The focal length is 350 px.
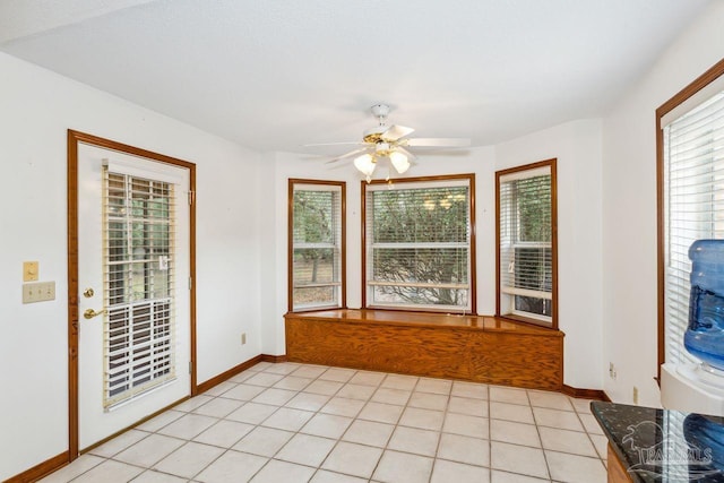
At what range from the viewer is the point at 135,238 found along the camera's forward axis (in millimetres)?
2635

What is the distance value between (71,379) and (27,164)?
4.39 ft

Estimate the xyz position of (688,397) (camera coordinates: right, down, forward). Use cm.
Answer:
(125, 60, 135)

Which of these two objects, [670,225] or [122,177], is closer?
[670,225]

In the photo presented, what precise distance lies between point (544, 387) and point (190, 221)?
3523 millimetres

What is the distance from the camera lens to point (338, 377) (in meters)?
3.60

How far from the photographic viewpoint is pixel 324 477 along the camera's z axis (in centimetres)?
205

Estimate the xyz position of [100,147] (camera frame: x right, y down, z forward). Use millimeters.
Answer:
(-1801, -646, 2430)

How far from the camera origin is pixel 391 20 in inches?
64.9

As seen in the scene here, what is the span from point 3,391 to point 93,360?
0.48 metres

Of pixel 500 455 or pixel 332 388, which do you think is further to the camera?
pixel 332 388

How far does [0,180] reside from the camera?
75.9 inches

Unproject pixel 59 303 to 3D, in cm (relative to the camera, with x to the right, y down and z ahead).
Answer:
(-188, 39, 220)

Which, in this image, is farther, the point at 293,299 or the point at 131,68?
the point at 293,299

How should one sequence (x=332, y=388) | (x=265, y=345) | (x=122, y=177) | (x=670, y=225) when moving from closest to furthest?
(x=670, y=225), (x=122, y=177), (x=332, y=388), (x=265, y=345)

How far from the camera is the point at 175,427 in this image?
265 centimetres

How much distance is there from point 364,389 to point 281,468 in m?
1.26

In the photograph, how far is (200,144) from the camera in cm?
327

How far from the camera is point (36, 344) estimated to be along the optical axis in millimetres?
2080

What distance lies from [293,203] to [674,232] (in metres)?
3.32

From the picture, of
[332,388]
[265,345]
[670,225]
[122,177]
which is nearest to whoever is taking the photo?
[670,225]

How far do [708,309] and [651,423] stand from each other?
28.6 inches

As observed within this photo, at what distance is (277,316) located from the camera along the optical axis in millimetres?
3986
